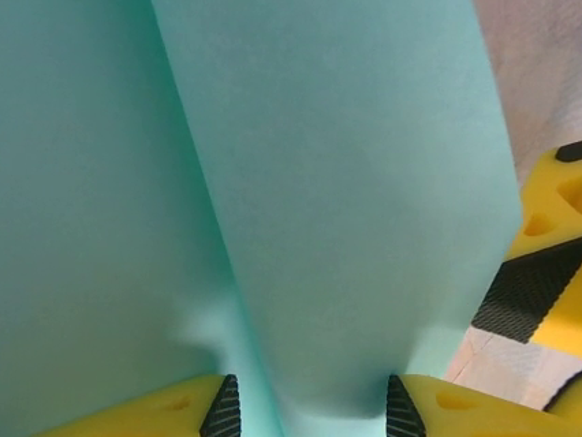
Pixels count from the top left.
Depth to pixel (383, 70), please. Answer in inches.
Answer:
around 2.7 inches
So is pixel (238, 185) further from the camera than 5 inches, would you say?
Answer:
nope
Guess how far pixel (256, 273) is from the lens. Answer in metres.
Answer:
around 0.080 metres
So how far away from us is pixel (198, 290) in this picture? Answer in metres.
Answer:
around 0.082 metres
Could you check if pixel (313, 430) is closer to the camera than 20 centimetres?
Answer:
yep
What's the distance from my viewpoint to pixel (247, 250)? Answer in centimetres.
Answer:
around 7.7 centimetres
